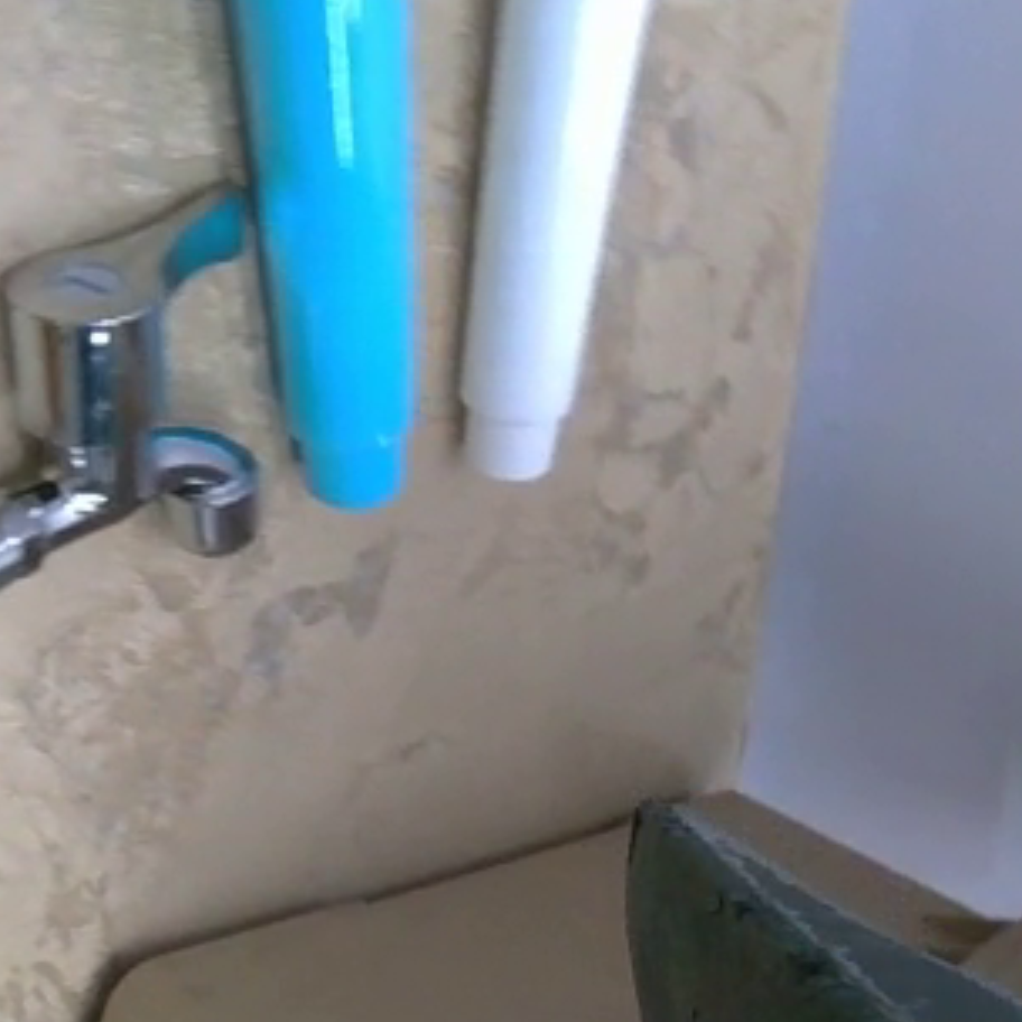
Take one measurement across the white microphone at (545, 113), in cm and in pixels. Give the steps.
Physical size: about 3.4 cm
Endpoints: (487, 102), (626, 130)
Apparent size = sqrt((626 - 487)^2 + (130 - 102)^2) = 142 px
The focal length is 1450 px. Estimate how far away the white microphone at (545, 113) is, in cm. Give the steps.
Depth = focal length * physical size / apparent size = 1450 * 3.4 / 142 = 34.7 cm
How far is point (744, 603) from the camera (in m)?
0.64
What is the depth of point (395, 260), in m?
0.31
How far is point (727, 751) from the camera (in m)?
0.71
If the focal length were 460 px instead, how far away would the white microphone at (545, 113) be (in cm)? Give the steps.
Depth = focal length * physical size / apparent size = 460 * 3.4 / 142 = 11.0 cm
